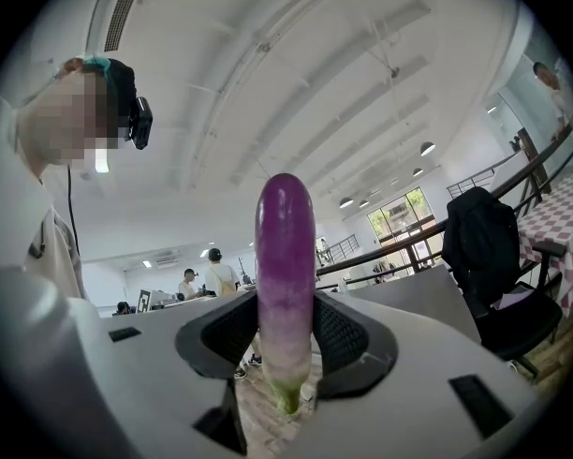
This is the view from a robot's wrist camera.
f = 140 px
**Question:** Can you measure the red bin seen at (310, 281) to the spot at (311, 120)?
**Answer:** not in the image

**Question:** At which pixel can you see a purple eggplant, and how far away, in meters?
**Answer:** (286, 270), 0.09 m

**Question:** Need depth of the spot at (201, 163) from the camera.
**Answer:** ~2.41 m

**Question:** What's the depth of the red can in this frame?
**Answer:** can't see any red can

**Question:** Can you tell how far the spot at (270, 103) is from the camera?
**Answer:** ~1.97 m

